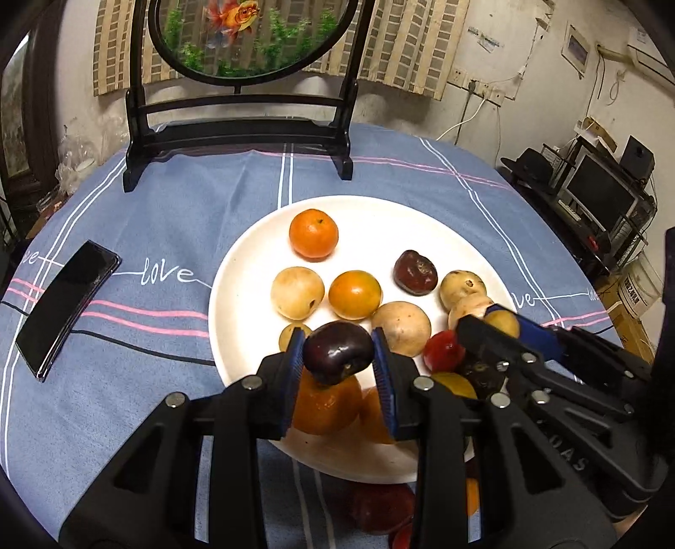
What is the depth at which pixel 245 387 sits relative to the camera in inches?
2.93

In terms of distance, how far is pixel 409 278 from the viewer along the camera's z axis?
0.708 ft

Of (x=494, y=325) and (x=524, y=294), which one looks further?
(x=524, y=294)

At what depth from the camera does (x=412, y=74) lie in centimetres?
71.5

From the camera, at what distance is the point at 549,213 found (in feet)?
2.704

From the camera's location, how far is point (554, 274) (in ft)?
0.965

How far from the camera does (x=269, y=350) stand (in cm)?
17.0

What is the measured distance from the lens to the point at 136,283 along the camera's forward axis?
0.596ft

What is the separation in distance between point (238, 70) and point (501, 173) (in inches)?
53.50

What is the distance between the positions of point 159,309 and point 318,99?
35.0cm

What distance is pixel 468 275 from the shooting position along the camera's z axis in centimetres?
20.8

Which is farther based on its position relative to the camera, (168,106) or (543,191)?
(543,191)

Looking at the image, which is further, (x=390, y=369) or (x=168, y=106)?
(x=168, y=106)

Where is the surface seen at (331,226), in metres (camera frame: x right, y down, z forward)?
(-0.005, -0.036, 0.220)

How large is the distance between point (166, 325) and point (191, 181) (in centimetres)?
21.3

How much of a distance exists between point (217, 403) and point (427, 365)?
140 mm

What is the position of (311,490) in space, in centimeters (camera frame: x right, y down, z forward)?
(-1.6, 13.3, 11.2)

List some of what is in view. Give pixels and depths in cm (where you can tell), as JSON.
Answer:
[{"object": "black phone", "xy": [68, 308]}, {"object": "white plate", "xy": [236, 270], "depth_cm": 18.5}, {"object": "dark purple plum", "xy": [338, 353], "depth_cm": 10.1}, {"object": "round goldfish panel", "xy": [246, 39]}]
